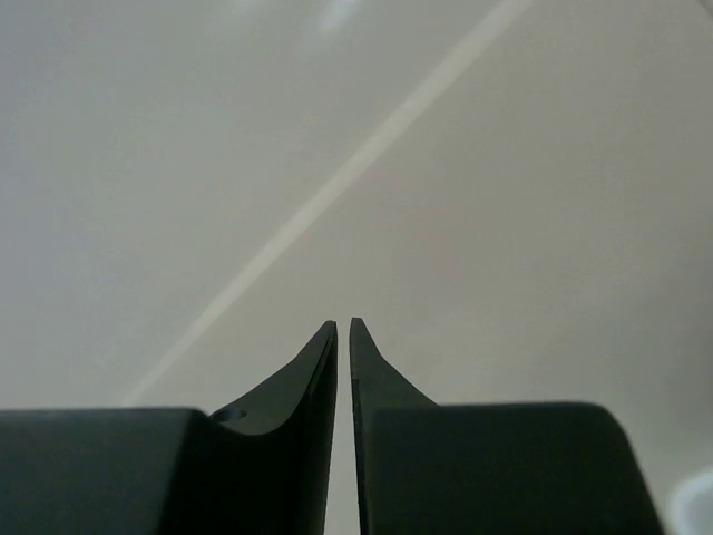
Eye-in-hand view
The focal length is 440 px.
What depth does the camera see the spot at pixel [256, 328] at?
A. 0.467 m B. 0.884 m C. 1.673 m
A
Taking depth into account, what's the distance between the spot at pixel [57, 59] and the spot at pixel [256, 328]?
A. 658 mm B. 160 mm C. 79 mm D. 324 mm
D
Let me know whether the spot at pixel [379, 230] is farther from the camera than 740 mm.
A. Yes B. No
B
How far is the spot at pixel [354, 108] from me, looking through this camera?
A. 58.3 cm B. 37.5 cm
B
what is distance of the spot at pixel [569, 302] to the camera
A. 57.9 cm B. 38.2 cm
B
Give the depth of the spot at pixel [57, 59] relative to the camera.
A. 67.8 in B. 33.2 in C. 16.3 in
C
